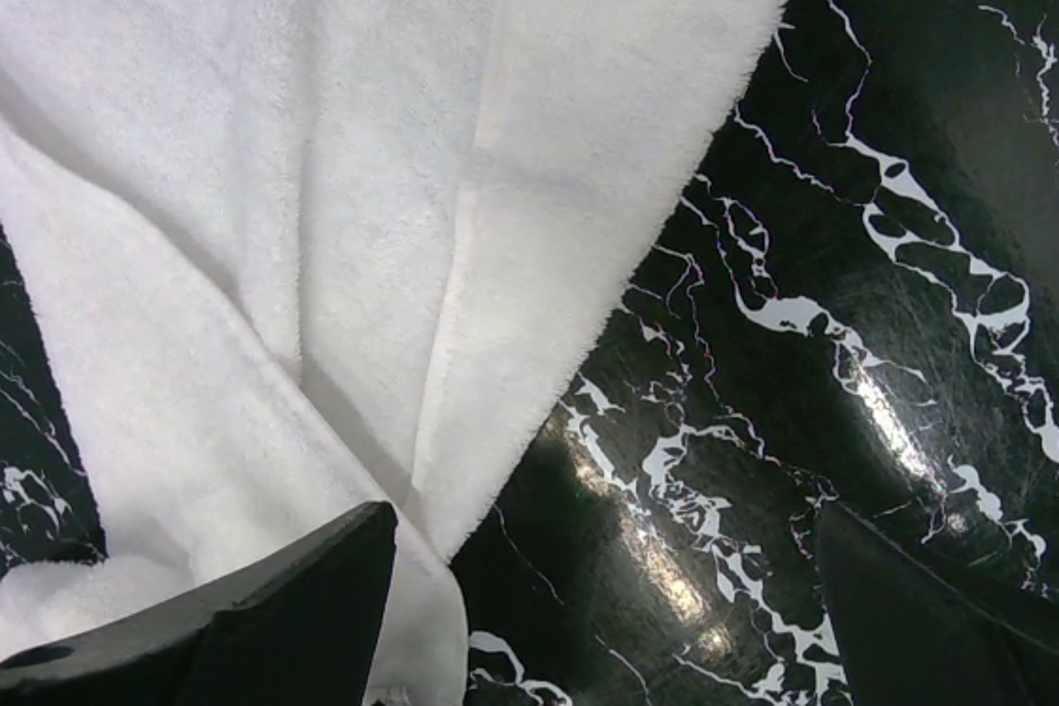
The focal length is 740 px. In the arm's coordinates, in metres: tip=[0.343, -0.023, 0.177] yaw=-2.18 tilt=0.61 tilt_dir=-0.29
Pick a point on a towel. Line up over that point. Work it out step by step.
Towel: at (333, 210)
Spot straight below the gripper: (695, 357)
Offset right in the picture ≈ -0.154 m
Offset up in the picture ≈ 0.061 m
Picture right, in the arm's axes = (cos(yaw), sin(yaw)) = (cos(-2.18), sin(-2.18)) = (-0.572, -0.820)
Picture up, in the arm's axes = (-sin(yaw), cos(yaw)) = (0.820, -0.572)
Move = offset right × picture right + offset up × picture up = -0.154 × (-0.572, -0.820) + 0.061 × (0.820, -0.572) = (0.138, 0.091) m
Target = tip + move = (0.343, -0.023) + (0.138, 0.091) = (0.481, 0.068) m
Length of the move = √(0.138² + 0.091²) = 0.165 m
Lined up already (within 0.02 m)? 0.165 ≥ 0.02, so no
